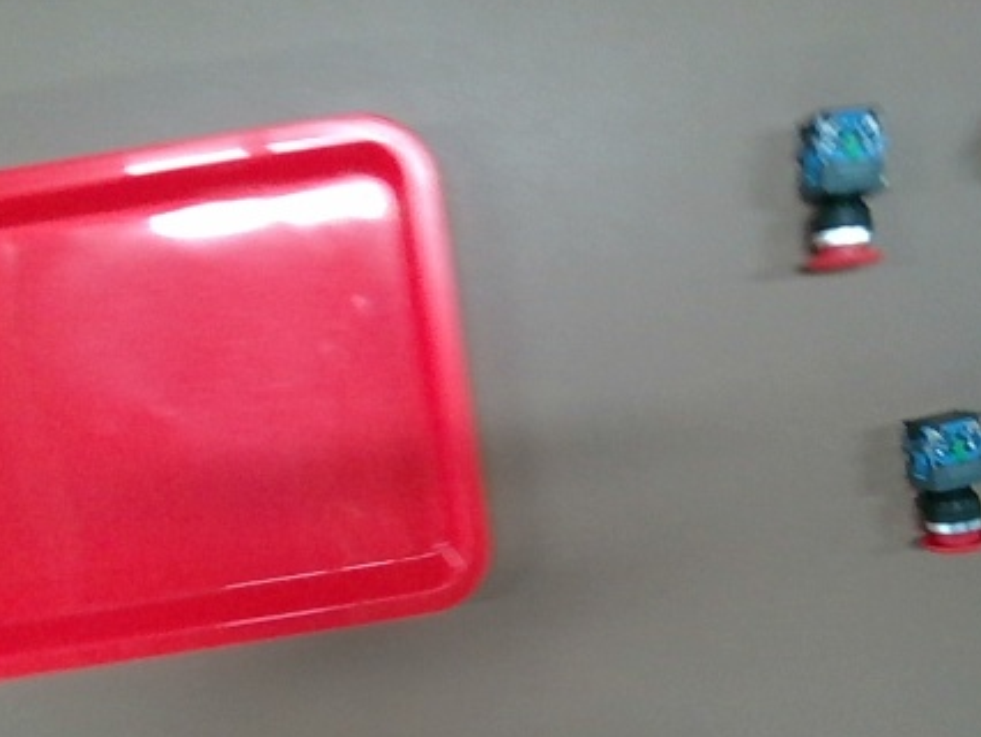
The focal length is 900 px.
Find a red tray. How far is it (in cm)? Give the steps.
Position in the image: (123, 397)
Endpoints: (93, 157), (172, 653)
Size in pixels = √((172 - 93)² + (653 - 157)²) = 502 px
Actual size ≈ 26.6 cm
Depth = focal length · actual size / size in pixels = 900 · 26.6 / 502 = 47.7 cm
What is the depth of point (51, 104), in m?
0.459
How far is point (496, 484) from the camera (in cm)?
51.4
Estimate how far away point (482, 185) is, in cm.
47.7
